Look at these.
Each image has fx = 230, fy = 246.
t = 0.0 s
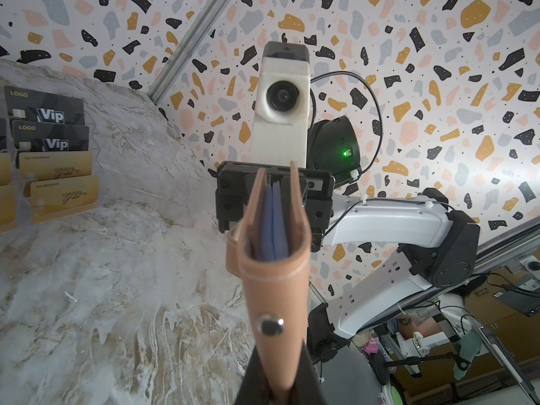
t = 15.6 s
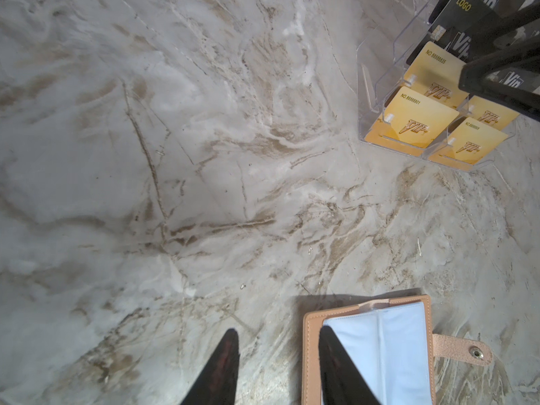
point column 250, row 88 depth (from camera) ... 20.0 cm
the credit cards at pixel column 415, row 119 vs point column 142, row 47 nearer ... Point column 142, row 47
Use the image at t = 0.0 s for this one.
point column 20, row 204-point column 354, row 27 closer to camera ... Point column 20, row 204
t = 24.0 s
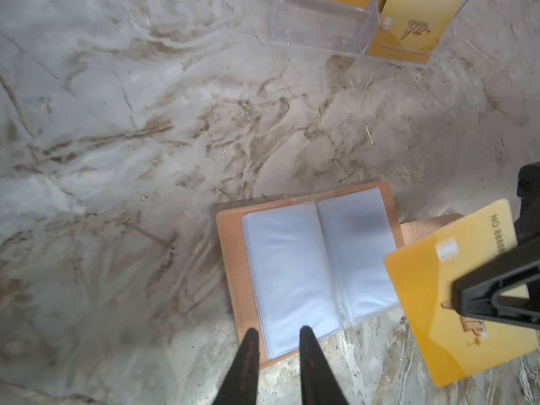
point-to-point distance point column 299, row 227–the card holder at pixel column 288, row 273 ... 3.3 cm
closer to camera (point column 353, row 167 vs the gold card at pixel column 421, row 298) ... The gold card at pixel column 421, row 298
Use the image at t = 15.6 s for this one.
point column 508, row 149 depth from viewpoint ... 36.7 cm
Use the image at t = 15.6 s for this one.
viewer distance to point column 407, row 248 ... 24.3 cm
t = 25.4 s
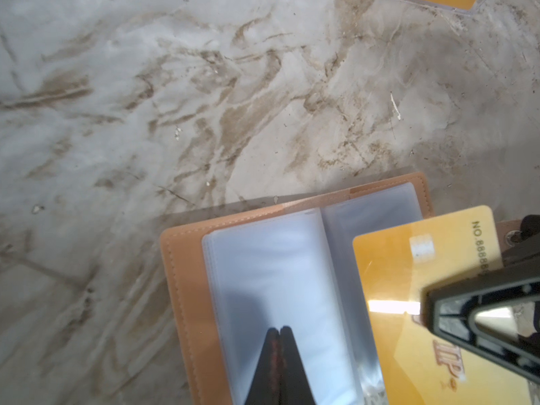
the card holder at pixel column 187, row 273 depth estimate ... 9.8 cm
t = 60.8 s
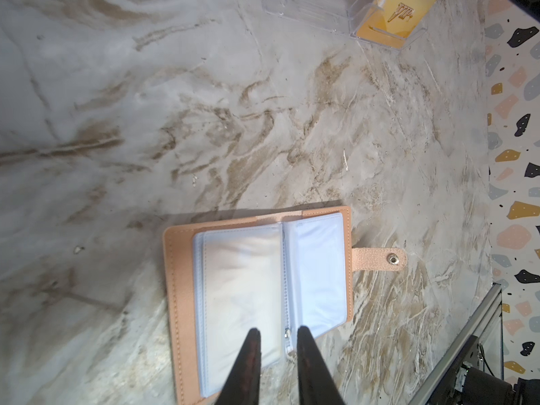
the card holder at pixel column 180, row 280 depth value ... 13.1 cm
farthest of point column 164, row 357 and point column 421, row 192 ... Point column 421, row 192
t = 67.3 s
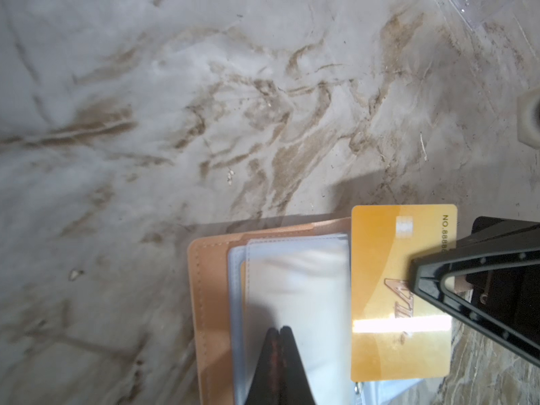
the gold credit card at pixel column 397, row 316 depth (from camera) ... 11.0 cm
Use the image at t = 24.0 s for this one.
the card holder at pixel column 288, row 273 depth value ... 16.4 cm
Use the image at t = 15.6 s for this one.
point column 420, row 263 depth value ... 24.8 cm
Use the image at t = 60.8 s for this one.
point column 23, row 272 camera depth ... 10.2 cm
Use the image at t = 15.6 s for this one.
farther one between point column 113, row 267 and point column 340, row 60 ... Point column 340, row 60
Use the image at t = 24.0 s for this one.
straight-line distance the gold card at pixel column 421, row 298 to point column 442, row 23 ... 27.9 cm
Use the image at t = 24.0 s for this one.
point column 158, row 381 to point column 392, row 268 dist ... 15.4 cm
